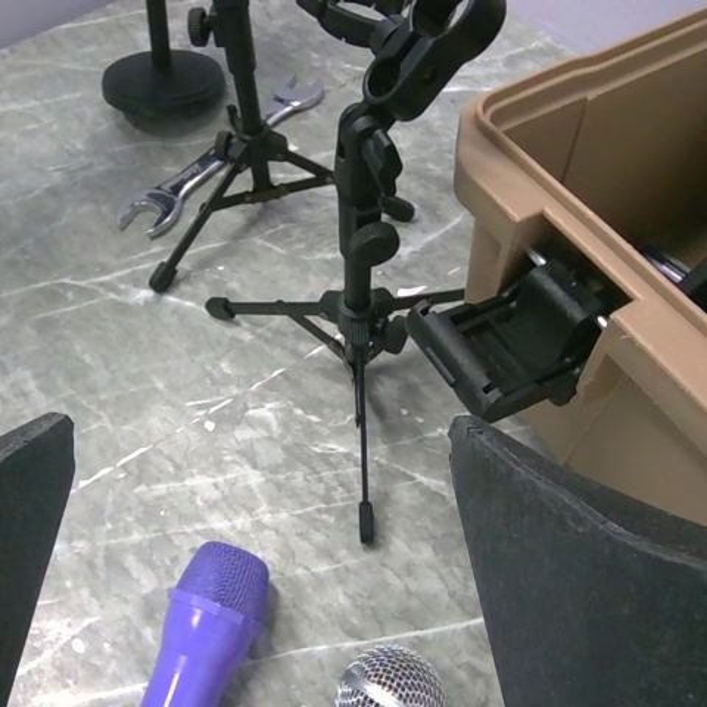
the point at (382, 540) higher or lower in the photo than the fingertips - lower
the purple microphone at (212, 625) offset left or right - left by 27 mm
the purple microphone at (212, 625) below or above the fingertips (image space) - below
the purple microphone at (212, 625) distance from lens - 297 mm
